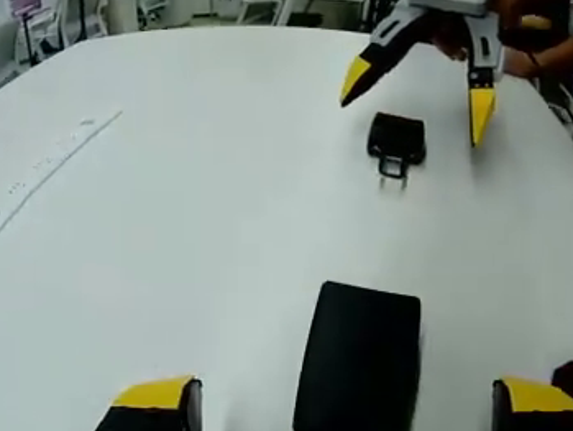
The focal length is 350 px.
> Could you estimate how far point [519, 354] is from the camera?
About 15.1 cm.
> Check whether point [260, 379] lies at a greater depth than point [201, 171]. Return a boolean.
False
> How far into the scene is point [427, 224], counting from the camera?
About 23.0 cm.
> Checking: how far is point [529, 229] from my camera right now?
About 22.1 cm.
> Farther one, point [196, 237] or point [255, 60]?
Point [255, 60].
